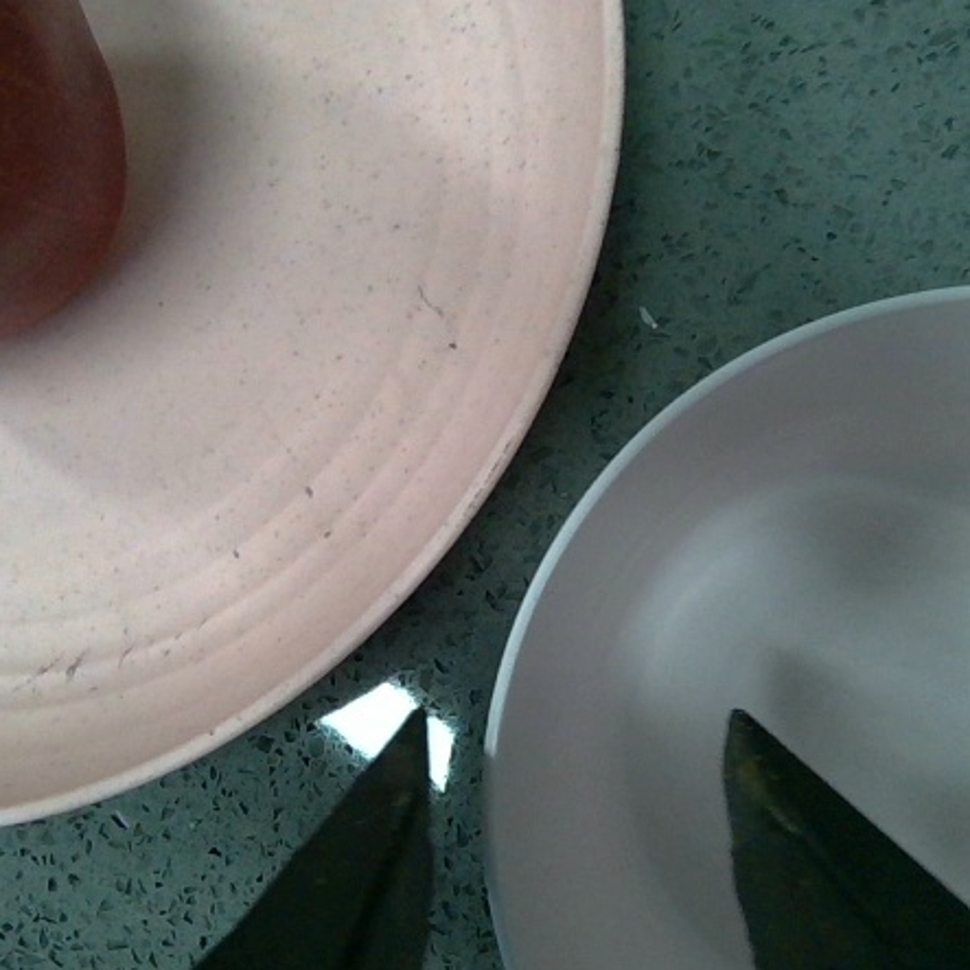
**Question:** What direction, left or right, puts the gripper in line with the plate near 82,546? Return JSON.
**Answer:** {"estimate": "left"}

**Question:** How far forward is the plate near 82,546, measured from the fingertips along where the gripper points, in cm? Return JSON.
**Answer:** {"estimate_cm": 5.9}

